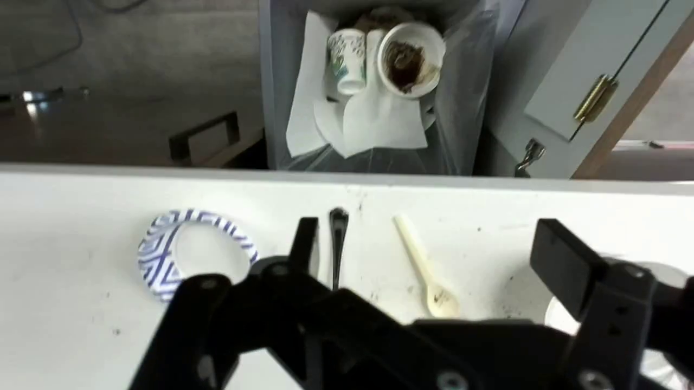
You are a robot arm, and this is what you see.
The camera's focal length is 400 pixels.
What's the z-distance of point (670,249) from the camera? about 41.4 cm
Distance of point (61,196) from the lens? about 49.0 cm
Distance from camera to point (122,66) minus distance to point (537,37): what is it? about 58.6 cm
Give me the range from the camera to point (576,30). about 57.3 cm
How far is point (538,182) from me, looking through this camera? about 43.2 cm
